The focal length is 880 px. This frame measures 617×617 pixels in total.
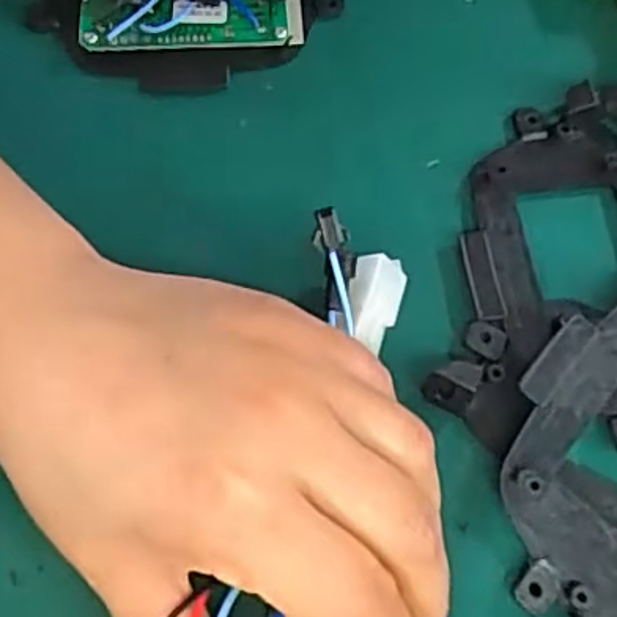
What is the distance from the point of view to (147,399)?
20.9 cm

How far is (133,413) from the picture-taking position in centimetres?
20.8

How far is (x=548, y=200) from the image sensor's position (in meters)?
0.299

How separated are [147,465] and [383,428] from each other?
5.9cm

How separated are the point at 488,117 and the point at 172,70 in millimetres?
115

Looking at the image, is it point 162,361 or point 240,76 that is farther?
point 240,76

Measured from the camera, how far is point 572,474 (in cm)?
26.7

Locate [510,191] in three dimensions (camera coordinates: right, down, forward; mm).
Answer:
(67, -40, 297)

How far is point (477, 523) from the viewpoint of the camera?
265 millimetres

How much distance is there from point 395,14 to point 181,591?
208 mm

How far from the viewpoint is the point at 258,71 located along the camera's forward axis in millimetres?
310

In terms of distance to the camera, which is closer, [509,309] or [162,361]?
[162,361]

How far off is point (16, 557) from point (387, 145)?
6.79 inches

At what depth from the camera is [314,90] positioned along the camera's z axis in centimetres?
30.6

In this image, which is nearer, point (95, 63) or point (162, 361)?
point (162, 361)

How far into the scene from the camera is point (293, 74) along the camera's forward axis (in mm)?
309

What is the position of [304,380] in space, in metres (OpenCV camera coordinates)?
(-0.001, 0.017, 0.223)

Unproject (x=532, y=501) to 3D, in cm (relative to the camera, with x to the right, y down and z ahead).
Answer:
(6.2, 5.2, 26.4)

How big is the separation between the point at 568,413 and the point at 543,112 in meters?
0.106

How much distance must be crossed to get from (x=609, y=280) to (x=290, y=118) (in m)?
0.117

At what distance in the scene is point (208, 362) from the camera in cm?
21.8
